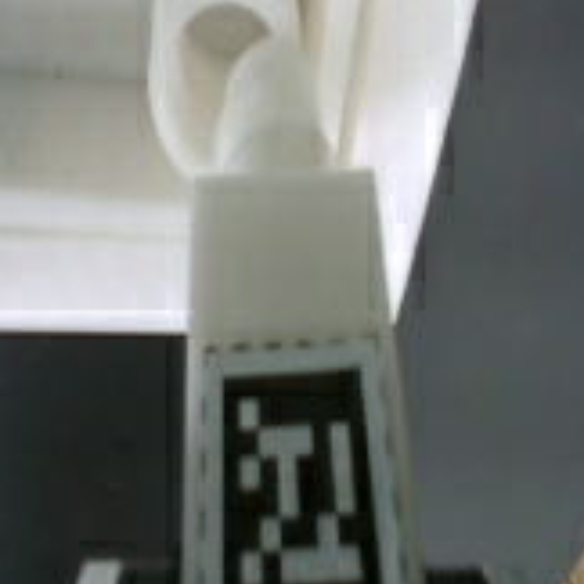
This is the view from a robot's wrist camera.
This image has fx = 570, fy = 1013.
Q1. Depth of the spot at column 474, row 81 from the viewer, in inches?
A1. 6.5

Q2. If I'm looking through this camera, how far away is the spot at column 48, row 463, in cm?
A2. 22.9

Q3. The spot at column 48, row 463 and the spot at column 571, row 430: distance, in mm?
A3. 220

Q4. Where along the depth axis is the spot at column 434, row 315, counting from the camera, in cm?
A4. 20.9

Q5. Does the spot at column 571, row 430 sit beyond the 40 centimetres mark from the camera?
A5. nope

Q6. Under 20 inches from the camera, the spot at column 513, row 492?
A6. yep

